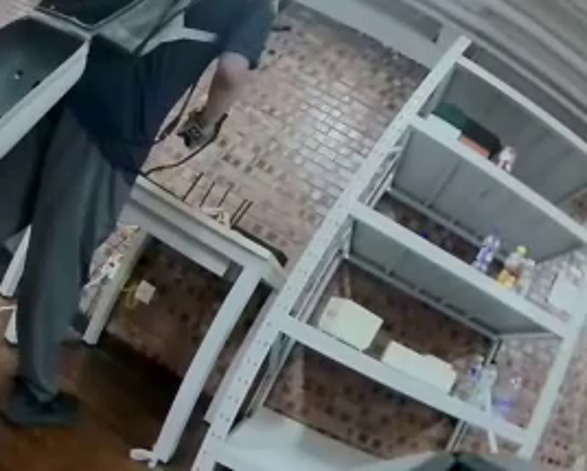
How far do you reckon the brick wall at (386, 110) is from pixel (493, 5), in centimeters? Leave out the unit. 90.7
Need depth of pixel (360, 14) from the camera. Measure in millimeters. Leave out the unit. 2154
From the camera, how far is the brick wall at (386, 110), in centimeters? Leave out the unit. 187.4
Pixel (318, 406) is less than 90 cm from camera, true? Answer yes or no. no
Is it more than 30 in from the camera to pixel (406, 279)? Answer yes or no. yes
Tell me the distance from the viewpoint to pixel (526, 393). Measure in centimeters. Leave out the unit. 128.8
